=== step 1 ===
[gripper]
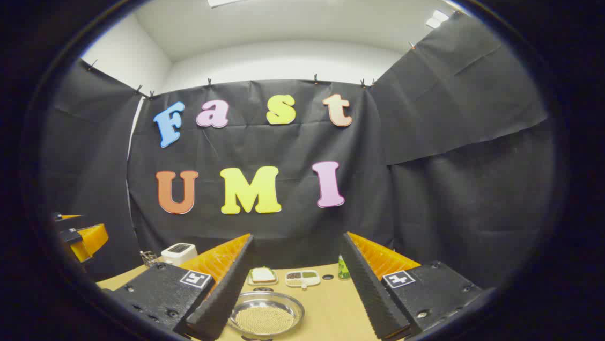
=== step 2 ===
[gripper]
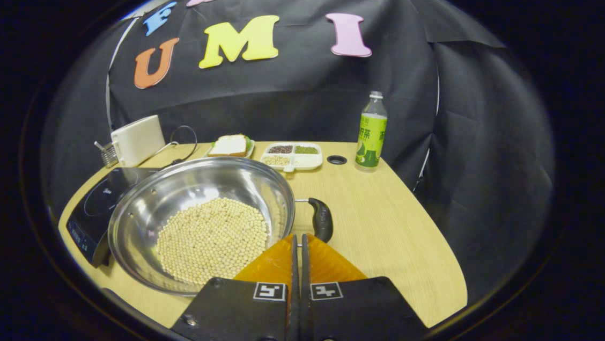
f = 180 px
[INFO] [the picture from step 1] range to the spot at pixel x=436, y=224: 25in
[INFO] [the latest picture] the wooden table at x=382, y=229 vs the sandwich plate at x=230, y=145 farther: the sandwich plate
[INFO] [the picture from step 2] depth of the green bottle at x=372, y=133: 14in
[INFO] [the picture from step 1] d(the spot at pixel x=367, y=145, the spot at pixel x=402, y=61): 30in
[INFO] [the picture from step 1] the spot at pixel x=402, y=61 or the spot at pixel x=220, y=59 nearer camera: the spot at pixel x=402, y=61
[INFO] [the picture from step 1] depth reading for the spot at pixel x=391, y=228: 39in
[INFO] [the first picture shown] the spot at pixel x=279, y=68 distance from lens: 59in
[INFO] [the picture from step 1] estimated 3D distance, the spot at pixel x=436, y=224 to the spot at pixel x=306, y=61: 80in
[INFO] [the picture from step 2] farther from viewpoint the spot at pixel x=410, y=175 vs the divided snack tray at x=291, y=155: the spot at pixel x=410, y=175
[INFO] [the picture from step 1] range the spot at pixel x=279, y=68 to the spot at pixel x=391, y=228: 75in
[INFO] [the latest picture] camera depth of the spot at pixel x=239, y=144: 19in
